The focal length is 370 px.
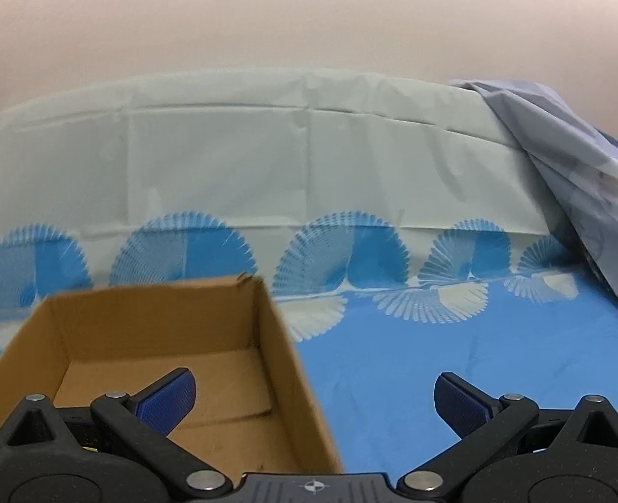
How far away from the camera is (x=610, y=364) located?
17.07 inches

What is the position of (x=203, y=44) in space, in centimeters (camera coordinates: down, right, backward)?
(-46.3, -23.2, -70.4)

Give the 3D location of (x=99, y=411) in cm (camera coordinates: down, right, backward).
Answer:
(3.9, -5.3, -7.6)

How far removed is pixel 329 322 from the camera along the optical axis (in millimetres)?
594

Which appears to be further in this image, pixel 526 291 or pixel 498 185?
pixel 498 185

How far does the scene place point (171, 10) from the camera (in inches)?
26.08

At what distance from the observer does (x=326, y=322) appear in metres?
0.594

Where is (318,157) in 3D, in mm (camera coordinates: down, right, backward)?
(-175, 17, -670)

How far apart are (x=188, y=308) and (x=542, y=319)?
60.7 cm

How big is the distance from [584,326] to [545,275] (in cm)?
23.3

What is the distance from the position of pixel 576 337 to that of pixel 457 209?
36.3 cm

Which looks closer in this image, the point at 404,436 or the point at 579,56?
the point at 404,436

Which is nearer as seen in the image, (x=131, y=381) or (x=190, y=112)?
(x=131, y=381)

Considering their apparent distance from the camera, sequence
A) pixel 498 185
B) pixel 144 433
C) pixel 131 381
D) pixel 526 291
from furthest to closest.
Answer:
pixel 498 185 > pixel 526 291 > pixel 131 381 > pixel 144 433

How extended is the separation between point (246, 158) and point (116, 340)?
1.248 feet

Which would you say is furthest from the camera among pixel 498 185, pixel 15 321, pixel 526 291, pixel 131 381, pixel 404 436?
pixel 498 185

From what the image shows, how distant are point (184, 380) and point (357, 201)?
60.7cm

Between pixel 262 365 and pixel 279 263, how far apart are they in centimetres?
26.5

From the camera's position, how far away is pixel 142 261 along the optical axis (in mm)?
601

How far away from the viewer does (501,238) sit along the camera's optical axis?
2.555ft

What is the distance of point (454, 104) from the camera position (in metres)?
0.735

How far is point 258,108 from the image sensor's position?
63.6cm

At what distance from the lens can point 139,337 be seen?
1.366ft
